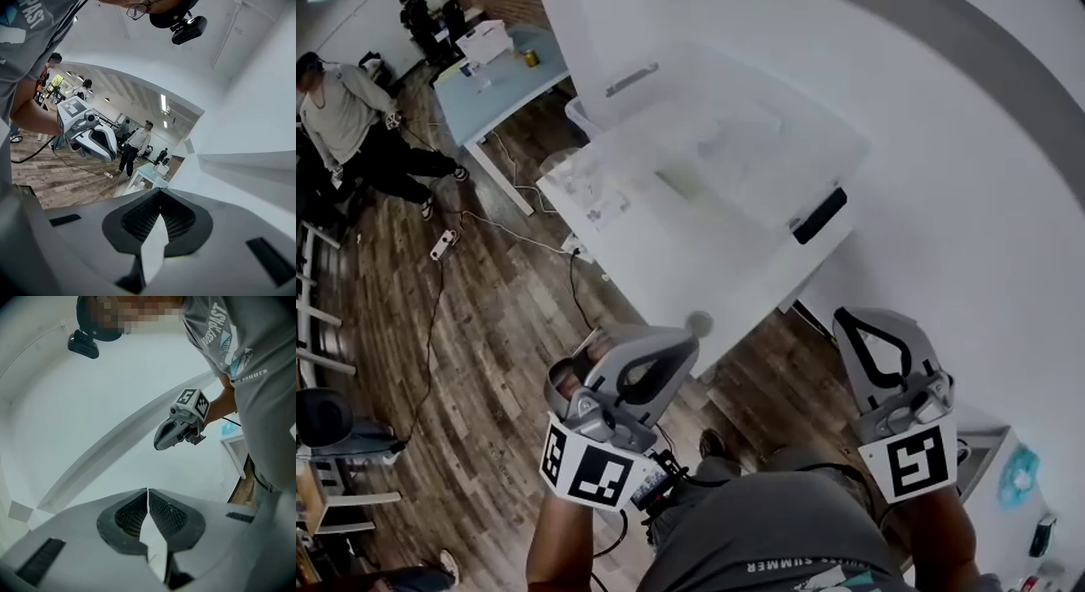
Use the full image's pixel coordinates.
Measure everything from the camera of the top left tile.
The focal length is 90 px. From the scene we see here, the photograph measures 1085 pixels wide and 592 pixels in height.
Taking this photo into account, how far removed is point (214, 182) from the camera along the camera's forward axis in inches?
24.18

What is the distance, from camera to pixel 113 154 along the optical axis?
0.644 feet

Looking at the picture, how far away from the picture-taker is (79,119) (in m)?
0.20

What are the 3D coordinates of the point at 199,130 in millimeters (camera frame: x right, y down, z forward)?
(676, -234, 1059)

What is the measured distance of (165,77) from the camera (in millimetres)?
1272

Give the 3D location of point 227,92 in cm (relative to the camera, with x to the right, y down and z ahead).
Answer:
(127.8, -93.4, 102.2)

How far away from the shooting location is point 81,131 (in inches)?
7.94

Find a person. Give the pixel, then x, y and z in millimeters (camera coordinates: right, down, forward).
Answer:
[137,142], at (-297, -143, 2563)

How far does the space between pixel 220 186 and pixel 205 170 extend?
0.38 m

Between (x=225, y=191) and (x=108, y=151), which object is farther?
(x=225, y=191)

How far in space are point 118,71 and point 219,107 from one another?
201.2 centimetres

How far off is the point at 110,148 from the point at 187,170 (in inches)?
42.94

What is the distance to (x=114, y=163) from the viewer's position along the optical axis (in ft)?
10.42

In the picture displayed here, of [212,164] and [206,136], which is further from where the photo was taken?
[206,136]

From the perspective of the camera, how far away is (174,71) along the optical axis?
124.1 cm

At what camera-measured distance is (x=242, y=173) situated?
0.37 meters

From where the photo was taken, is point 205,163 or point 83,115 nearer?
point 83,115

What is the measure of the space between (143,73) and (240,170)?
6.318 feet
